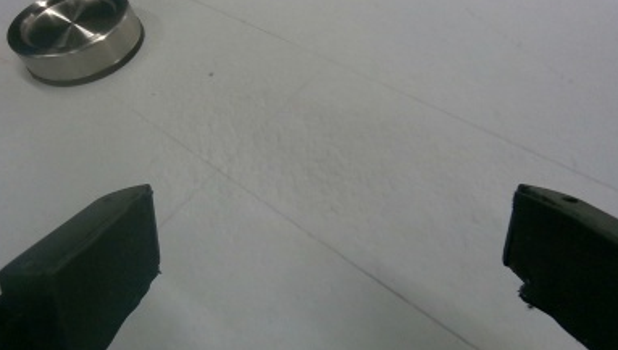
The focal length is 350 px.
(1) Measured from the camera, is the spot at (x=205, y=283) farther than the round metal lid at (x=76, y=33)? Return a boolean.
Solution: False
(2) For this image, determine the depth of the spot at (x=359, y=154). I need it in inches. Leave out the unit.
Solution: 7
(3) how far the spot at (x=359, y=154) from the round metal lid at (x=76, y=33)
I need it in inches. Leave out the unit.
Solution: 7
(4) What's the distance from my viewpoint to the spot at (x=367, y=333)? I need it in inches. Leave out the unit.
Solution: 5
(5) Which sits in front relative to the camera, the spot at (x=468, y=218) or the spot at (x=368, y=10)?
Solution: spot at (x=468, y=218)
